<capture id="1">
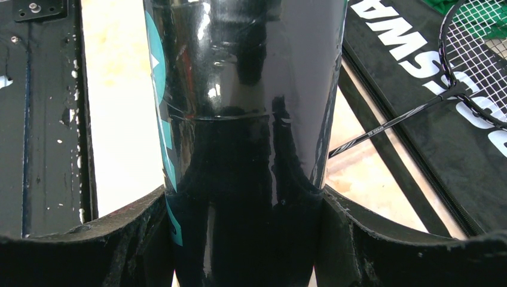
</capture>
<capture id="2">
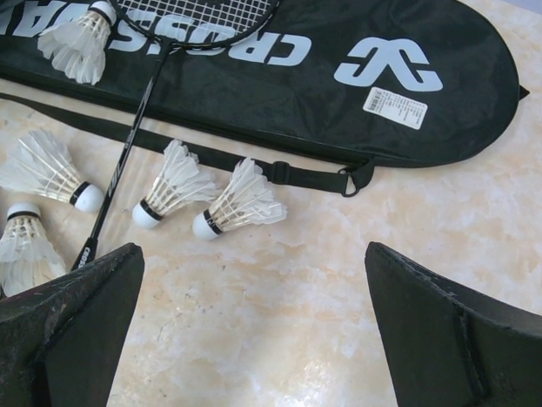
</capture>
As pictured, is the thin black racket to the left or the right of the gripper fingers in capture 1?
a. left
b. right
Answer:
b
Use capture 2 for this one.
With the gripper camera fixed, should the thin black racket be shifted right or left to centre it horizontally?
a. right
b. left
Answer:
a
